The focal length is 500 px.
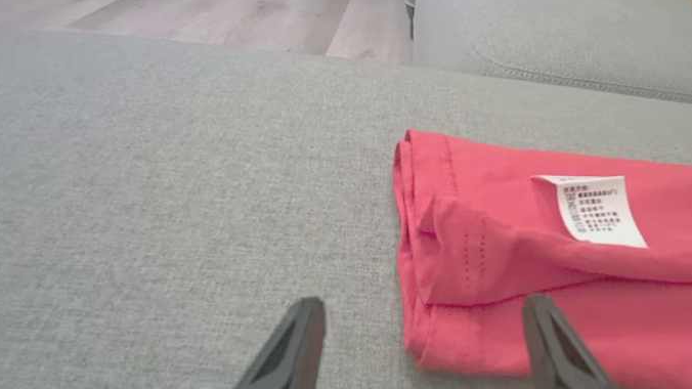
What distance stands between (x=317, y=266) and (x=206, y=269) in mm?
38

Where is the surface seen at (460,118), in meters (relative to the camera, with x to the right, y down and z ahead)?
(0.066, -0.044, 0.292)

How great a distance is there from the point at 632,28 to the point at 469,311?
2.055 ft

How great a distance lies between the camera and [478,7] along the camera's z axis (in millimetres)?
717

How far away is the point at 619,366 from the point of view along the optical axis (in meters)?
0.141

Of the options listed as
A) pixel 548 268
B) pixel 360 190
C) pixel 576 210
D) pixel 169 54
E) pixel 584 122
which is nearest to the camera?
pixel 548 268

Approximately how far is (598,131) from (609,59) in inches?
13.02

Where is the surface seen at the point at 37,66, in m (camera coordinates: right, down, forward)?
(-0.186, -0.076, 0.344)

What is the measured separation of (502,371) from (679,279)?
0.080 metres

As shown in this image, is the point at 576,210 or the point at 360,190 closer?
the point at 576,210

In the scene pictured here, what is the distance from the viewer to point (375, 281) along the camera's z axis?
177mm

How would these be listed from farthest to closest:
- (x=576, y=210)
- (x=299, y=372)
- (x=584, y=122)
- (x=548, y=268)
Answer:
(x=584, y=122) > (x=576, y=210) > (x=548, y=268) > (x=299, y=372)

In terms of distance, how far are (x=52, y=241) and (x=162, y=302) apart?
54 millimetres

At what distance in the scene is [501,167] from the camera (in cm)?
22.0

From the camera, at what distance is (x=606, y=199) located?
194 mm

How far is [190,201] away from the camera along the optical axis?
0.697 feet

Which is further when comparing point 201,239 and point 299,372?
point 201,239

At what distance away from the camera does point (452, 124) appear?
0.929 feet

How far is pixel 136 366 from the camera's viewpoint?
0.148 metres

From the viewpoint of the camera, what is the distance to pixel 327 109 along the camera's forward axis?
0.967ft

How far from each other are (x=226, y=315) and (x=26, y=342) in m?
0.057

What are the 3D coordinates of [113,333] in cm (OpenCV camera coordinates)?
(-7.1, 4.3, 15.8)
